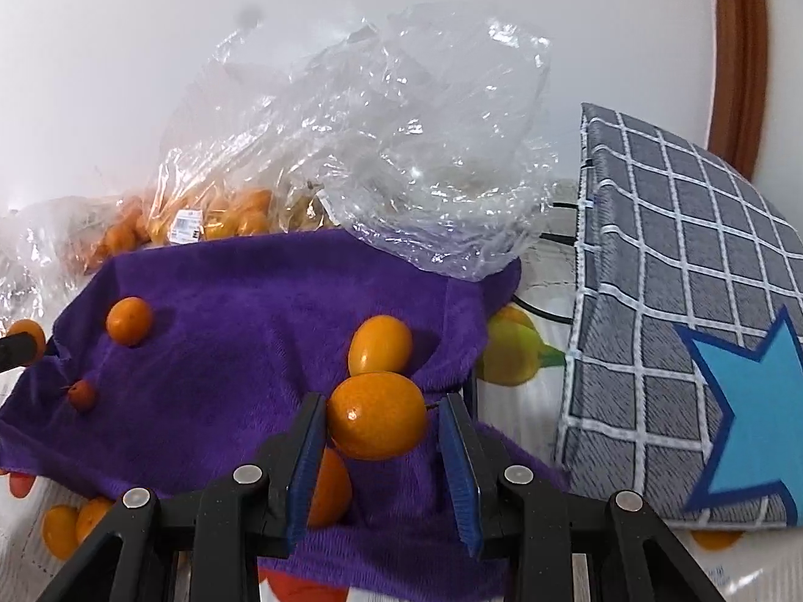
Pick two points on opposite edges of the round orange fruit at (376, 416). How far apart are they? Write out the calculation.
Actual size ≈ 2.9 cm
Edge pixels: (367, 372), (385, 458)
Size in pixels = √((385 − 367)² + (458 − 372)²) = 88 px
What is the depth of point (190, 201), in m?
0.36
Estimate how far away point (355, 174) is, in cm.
27.9
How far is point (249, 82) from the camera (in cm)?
29.8
